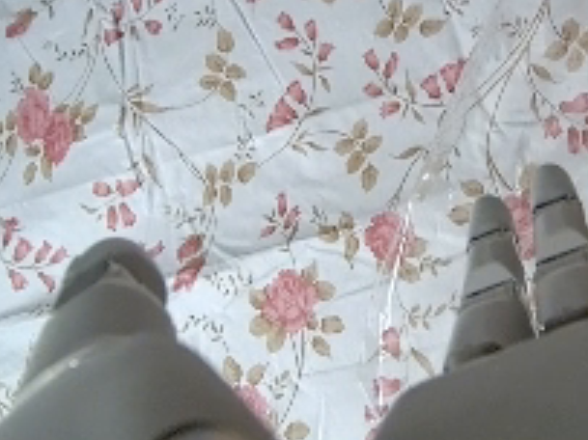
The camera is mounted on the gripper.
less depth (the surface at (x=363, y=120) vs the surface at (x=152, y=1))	the surface at (x=363, y=120)
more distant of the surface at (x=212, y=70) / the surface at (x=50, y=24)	the surface at (x=50, y=24)
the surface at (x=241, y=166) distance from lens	0.716 m
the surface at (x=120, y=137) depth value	0.776 m
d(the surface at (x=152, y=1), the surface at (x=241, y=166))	0.204 m
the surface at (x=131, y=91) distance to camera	0.773 m
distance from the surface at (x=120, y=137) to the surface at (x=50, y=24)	0.168 m
